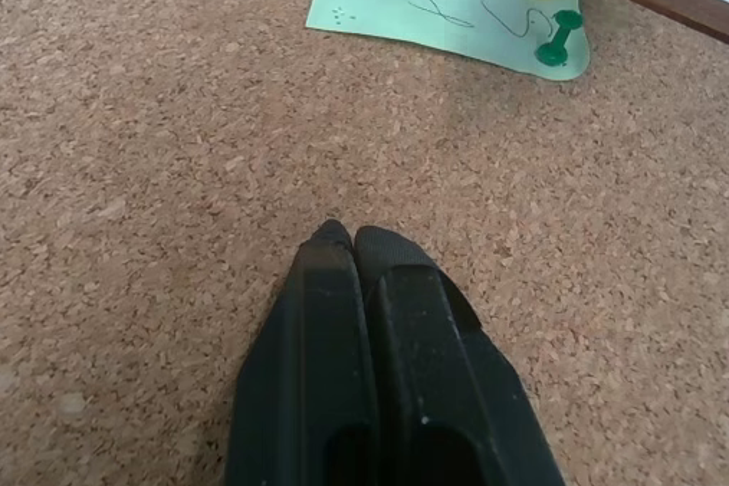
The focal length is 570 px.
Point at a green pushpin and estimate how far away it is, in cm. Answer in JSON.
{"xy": [551, 53], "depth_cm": 14.7}
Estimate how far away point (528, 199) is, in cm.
12.0
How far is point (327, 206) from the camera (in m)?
0.11
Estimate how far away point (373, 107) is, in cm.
13.1
